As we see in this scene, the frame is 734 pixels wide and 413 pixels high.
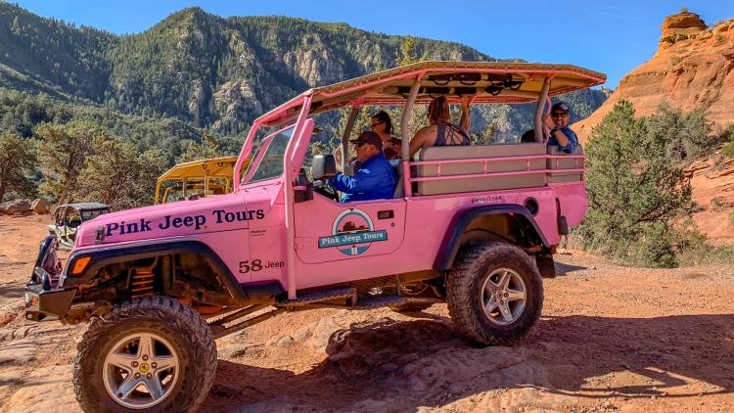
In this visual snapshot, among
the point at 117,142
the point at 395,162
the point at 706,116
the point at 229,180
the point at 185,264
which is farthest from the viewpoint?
the point at 706,116

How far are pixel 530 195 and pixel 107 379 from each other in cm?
398

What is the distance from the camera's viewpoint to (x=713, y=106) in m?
50.3

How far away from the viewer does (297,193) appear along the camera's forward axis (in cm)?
396

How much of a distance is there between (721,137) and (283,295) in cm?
4807

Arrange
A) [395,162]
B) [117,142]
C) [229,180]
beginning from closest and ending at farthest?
[395,162] → [229,180] → [117,142]

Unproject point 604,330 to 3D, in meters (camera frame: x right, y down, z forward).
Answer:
(2.51, 1.31, 5.32)

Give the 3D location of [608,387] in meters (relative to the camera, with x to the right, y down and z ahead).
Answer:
(1.82, 1.36, 3.81)

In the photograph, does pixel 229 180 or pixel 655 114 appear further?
pixel 655 114

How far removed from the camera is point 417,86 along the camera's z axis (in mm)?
4684

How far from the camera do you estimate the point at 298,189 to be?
3967 mm

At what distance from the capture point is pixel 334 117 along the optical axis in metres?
12.2

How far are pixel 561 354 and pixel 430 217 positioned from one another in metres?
1.70

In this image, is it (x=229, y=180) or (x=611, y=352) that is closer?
(x=611, y=352)

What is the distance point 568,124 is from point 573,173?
842 millimetres

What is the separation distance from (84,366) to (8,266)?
11731mm

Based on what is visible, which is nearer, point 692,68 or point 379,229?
point 379,229

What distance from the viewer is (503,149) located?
4910mm

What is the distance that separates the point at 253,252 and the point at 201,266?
0.50m

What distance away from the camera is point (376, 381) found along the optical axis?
4.24 metres

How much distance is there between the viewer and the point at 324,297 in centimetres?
404

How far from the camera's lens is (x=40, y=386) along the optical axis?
14.0 feet

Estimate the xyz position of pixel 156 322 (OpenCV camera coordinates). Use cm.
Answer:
(-144, 79, 344)
